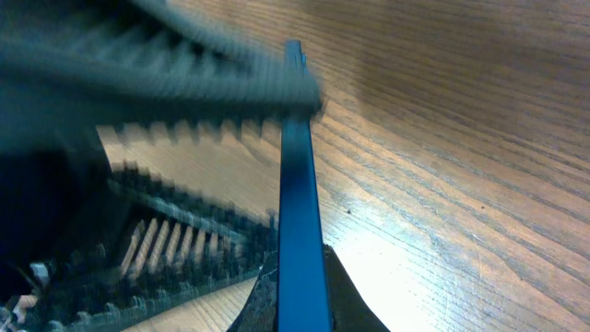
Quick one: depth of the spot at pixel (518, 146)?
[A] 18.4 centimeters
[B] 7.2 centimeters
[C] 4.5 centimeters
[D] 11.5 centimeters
[A]

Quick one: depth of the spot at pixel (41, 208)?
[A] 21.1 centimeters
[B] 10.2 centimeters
[B]

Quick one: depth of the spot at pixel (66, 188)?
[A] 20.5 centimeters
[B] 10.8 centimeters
[B]

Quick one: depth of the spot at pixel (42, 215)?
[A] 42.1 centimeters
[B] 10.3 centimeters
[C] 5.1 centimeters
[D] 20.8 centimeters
[B]

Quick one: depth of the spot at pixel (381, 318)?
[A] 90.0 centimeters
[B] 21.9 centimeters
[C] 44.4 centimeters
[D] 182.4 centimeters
[B]

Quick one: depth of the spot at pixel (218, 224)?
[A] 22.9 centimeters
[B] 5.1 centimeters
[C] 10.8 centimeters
[C]

